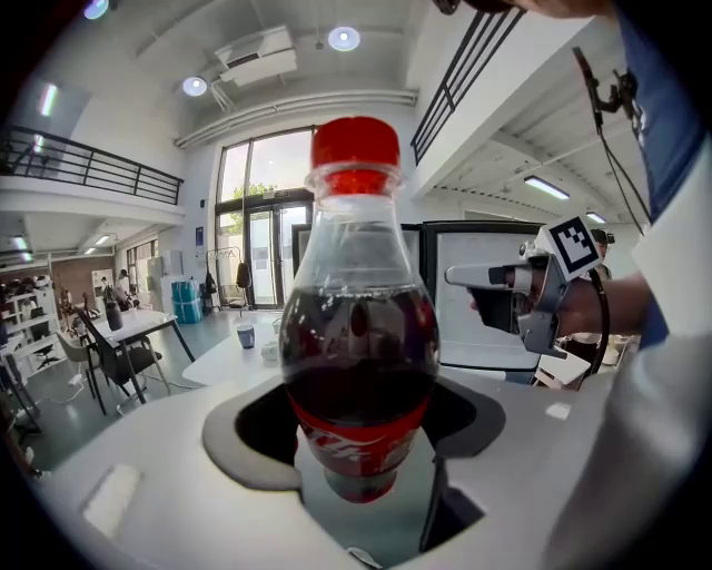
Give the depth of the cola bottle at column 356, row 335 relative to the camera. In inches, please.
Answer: 2.7 in.
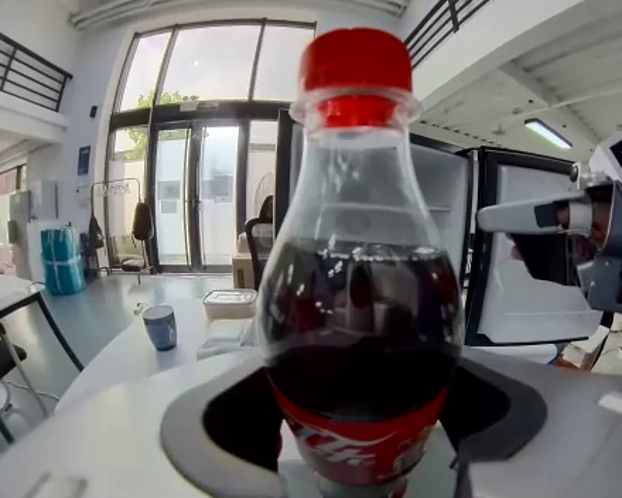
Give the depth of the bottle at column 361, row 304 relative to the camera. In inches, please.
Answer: 2.3 in.
